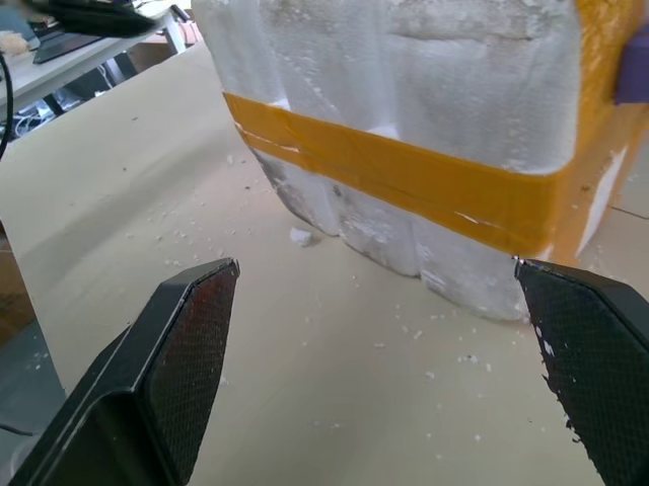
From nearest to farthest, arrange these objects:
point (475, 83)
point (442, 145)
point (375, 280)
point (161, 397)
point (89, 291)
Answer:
point (161, 397) → point (475, 83) → point (442, 145) → point (375, 280) → point (89, 291)

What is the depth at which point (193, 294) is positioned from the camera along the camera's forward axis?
0.07 meters

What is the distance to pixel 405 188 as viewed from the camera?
0.685ft

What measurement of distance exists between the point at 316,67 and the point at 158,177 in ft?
1.22

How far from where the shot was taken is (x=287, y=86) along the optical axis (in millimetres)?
224

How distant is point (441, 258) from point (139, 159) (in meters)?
0.46

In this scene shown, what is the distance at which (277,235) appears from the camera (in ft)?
1.22

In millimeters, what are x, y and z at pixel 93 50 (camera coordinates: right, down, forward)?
(-679, -578, 1188)

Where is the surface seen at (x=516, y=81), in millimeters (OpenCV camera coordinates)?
(62, -51, 125)

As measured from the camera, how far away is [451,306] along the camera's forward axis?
10.75 inches

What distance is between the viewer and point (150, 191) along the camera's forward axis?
19.26 inches

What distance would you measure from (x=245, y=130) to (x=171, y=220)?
182mm

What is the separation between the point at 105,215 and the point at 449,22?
46.4cm

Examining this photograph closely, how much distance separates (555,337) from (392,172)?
0.13m

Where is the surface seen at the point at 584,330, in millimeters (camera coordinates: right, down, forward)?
(50, 17, 74)

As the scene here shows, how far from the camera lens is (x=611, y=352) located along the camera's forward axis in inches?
2.63

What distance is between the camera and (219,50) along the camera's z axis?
0.26 meters

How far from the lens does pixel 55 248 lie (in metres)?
0.46

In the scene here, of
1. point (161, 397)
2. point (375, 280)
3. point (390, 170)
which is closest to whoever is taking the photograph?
point (161, 397)

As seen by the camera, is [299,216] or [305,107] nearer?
[305,107]

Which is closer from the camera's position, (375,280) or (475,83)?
(475,83)

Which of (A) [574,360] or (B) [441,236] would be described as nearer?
(A) [574,360]
